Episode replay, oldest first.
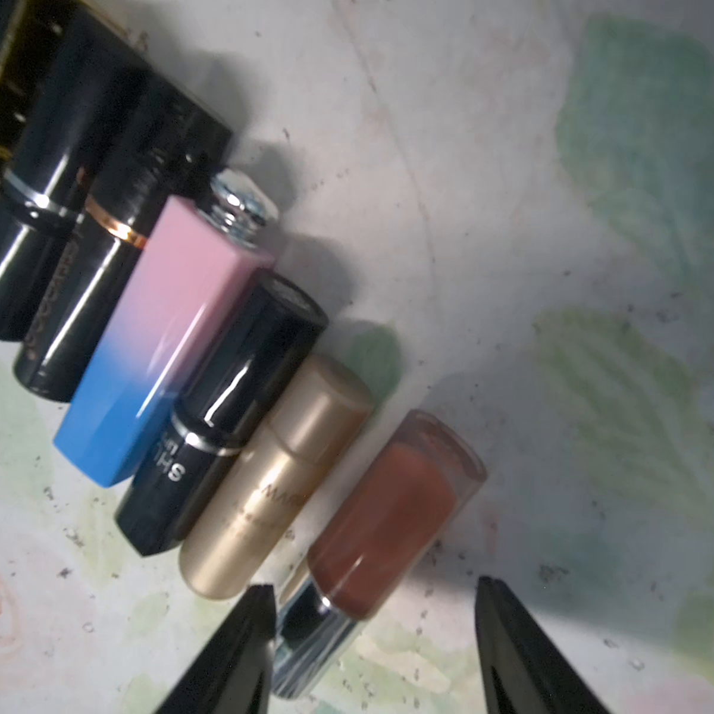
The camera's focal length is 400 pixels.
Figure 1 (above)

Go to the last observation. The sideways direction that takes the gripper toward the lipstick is left.
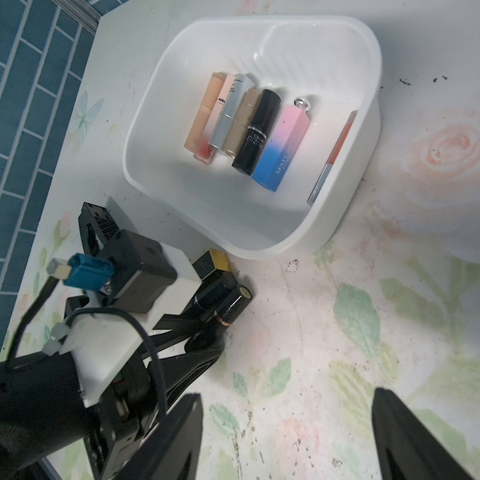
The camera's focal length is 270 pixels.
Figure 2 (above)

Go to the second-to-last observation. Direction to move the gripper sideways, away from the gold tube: right.
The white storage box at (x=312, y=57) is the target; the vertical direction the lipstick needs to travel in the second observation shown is up.
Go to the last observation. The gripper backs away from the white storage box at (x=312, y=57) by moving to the left.
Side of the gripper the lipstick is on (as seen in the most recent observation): left
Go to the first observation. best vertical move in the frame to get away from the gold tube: down
